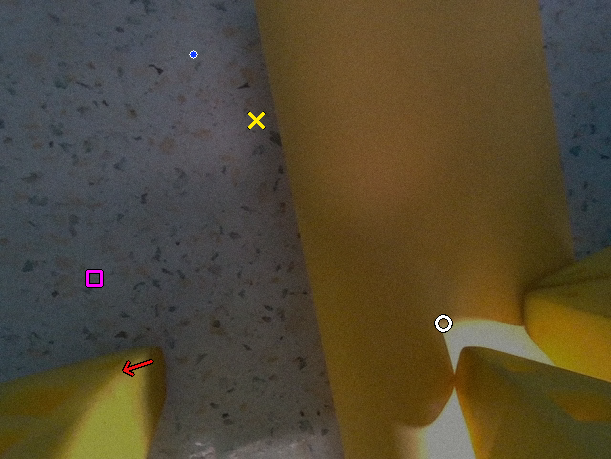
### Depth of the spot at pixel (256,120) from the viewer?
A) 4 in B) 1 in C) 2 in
A)

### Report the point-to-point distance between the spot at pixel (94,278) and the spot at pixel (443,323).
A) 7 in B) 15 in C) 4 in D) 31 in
C)

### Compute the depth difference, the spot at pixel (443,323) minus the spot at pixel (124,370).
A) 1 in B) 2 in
A)

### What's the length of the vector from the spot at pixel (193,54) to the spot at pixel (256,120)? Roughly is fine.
1 in

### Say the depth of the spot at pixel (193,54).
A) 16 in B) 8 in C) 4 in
C)

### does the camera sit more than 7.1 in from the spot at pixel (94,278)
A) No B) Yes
A)

